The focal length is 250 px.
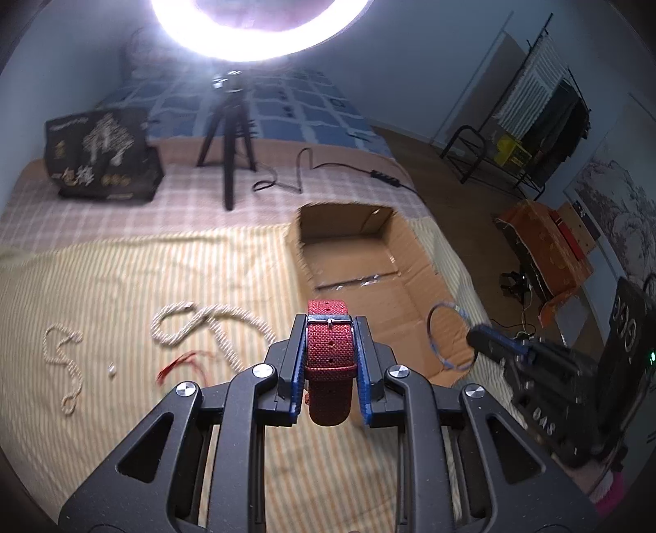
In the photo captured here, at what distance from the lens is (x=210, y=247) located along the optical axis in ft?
0.995

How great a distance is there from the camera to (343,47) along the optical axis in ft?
3.856

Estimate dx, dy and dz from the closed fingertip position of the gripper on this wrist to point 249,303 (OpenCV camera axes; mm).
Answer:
(-91, 17, 151)

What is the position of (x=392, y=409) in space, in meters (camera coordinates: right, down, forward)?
(0.019, 0.046, 0.065)

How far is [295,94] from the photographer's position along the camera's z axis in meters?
0.795

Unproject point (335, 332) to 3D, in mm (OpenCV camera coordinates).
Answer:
(3, 31, 103)

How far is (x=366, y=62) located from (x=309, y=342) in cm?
180.2

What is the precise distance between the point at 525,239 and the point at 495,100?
1.348 m

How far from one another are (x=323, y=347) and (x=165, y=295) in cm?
23.9

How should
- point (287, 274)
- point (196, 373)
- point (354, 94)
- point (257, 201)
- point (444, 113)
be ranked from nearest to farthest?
point (196, 373), point (287, 274), point (257, 201), point (354, 94), point (444, 113)

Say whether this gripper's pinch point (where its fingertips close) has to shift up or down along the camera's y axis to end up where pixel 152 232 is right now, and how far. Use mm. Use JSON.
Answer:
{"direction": "up", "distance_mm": 71}

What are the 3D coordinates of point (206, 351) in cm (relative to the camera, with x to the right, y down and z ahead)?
(-12.9, 9.7, 23.1)

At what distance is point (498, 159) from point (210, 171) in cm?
218.0

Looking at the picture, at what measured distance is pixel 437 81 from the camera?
56.76 inches

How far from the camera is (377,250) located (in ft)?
1.282

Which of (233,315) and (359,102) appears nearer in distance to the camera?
(233,315)

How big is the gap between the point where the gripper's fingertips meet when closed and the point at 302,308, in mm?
174

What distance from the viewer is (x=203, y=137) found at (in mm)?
443

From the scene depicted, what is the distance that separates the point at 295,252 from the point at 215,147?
0.323m

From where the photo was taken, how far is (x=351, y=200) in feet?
1.513

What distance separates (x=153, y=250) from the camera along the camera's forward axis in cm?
27.0

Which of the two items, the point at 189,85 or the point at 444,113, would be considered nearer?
the point at 189,85

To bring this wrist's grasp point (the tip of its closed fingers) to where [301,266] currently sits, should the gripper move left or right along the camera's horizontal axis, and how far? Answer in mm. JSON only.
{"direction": "left", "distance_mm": 29}

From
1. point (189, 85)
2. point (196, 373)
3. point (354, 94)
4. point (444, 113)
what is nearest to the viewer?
point (196, 373)

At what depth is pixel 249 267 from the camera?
0.309 metres

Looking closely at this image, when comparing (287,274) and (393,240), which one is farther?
(393,240)

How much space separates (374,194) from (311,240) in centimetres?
21.0
